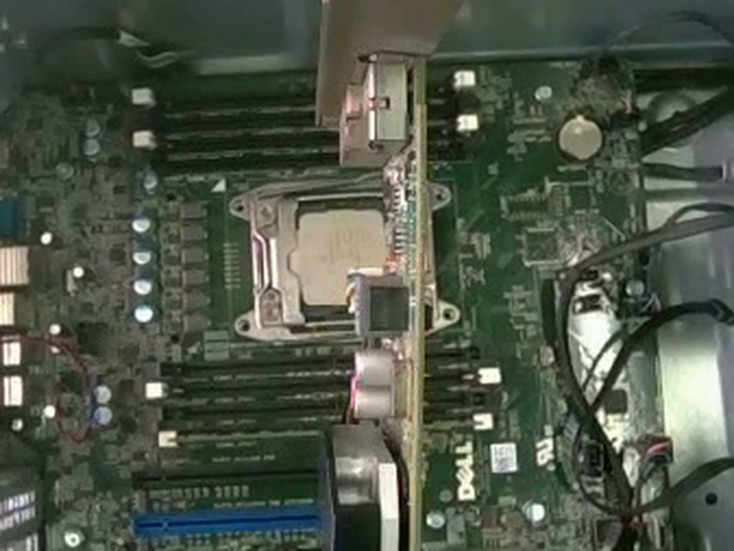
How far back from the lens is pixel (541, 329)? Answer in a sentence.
Pixel (541, 329) lies at roughly 0.398 m from the camera.
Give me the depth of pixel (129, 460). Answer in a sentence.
The camera is separated from pixel (129, 460) by 0.385 m.
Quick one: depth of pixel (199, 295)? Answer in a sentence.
Relative to the camera, pixel (199, 295) sits at a depth of 0.393 m.
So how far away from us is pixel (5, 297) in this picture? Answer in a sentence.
Measured from the camera, pixel (5, 297) is 0.364 m away.
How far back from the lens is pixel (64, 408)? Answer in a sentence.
The camera depth at pixel (64, 408) is 0.385 m.
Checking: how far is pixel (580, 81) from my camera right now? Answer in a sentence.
Looking through the camera, pixel (580, 81) is about 0.414 m away.
